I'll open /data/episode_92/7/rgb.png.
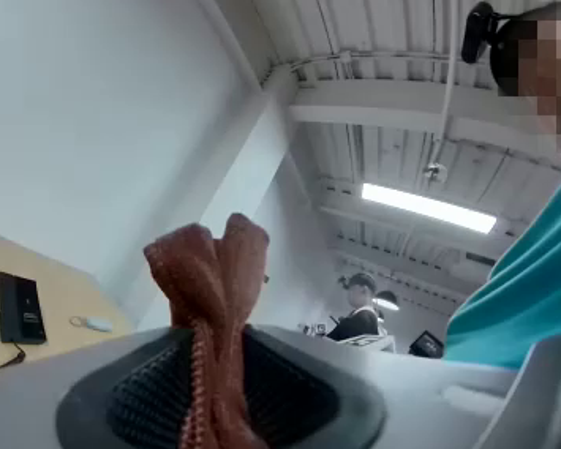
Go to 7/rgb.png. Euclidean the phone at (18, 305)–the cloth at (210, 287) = 25 inches
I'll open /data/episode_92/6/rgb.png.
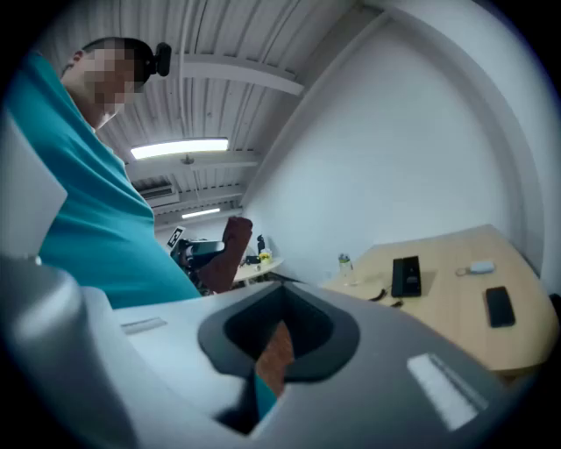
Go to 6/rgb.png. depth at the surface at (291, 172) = 74 inches
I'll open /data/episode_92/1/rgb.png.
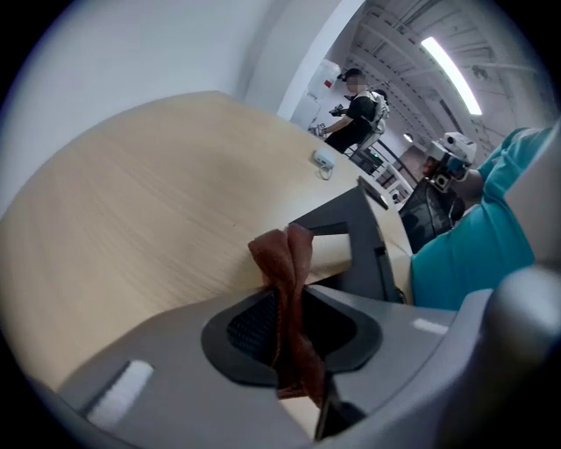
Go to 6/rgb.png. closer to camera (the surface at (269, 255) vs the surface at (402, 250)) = The surface at (402, 250)
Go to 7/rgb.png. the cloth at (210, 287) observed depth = 4 inches
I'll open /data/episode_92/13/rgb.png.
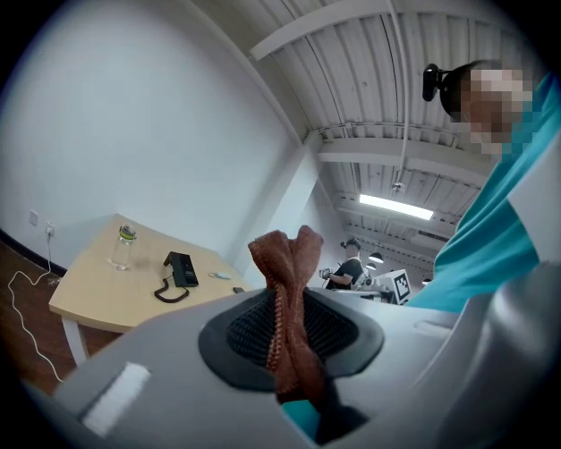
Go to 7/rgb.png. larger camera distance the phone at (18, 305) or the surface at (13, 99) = The surface at (13, 99)
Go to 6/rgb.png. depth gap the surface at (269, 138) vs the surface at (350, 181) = 34 inches
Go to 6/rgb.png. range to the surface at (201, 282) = 10 inches
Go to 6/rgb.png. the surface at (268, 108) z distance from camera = 62 inches
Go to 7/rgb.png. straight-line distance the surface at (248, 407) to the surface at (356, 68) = 88 inches
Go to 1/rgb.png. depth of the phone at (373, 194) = 16 inches
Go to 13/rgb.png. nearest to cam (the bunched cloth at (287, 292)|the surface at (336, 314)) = The surface at (336, 314)
